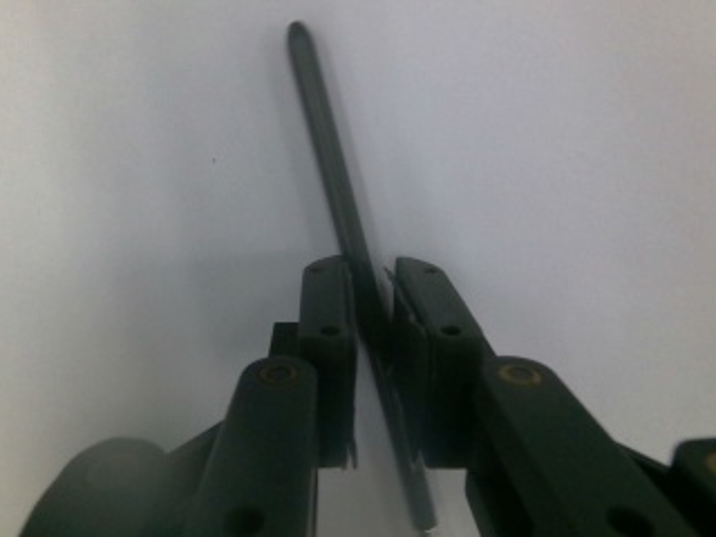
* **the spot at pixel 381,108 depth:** 11 cm
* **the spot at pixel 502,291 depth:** 11 cm
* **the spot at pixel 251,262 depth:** 11 cm
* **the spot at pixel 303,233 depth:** 11 cm
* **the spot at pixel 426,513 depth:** 12 cm
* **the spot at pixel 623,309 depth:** 11 cm
